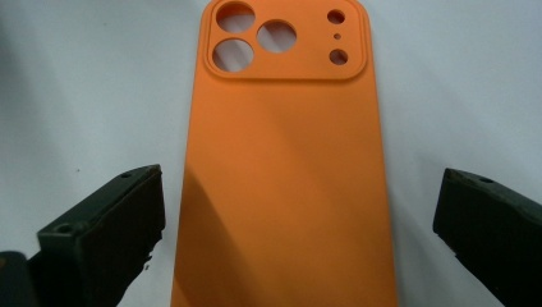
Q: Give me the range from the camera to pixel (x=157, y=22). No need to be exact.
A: about 14 cm
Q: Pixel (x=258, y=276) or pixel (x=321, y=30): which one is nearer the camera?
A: pixel (x=258, y=276)
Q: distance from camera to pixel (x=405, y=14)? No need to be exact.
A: about 14 cm
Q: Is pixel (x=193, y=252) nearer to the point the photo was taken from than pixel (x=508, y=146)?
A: yep
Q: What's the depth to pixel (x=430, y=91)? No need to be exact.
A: about 12 cm
